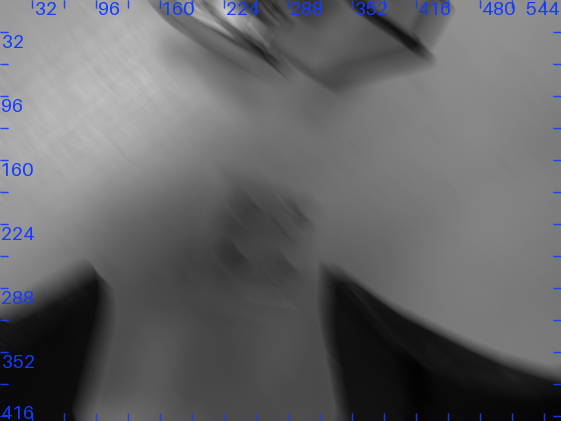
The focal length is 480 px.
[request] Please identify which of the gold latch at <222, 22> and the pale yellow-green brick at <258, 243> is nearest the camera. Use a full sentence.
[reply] Comparing the gold latch at <222, 22> with the pale yellow-green brick at <258, 243>, the nearer to the camera is the gold latch.
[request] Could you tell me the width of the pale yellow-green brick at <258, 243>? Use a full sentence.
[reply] To grasp the pale yellow-green brick at <258, 243>, the gripper must open about 33mm.
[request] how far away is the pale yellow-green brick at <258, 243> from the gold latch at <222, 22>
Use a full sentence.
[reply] Going straight from the gold latch at <222, 22> to the pale yellow-green brick at <258, 243> covers 67mm.
